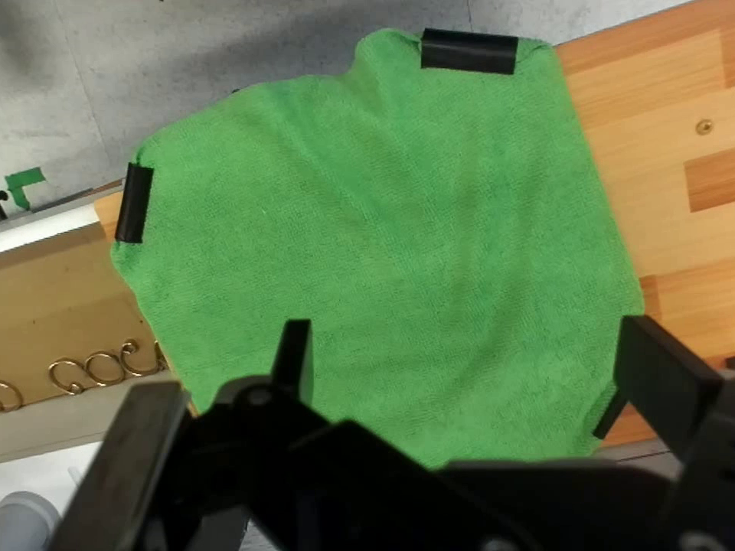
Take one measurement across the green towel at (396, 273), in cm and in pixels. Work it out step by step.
Real span ≈ 29.4 cm
Edge pixels: (167, 355), (605, 199)
Span in pixels = √((605 − 167)² + (355 − 199)²) = 465 px
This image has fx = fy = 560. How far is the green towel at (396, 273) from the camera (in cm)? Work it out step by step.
Depth = focal length × real span / span in pixels = 560 × 29.4 / 465 = 35.4 cm
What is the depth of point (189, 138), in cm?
33.4
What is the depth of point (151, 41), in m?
0.91
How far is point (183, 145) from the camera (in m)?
0.34
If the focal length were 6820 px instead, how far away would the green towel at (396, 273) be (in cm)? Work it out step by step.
Depth = focal length × real span / span in pixels = 6820 × 29.4 / 465 = 431.2 cm
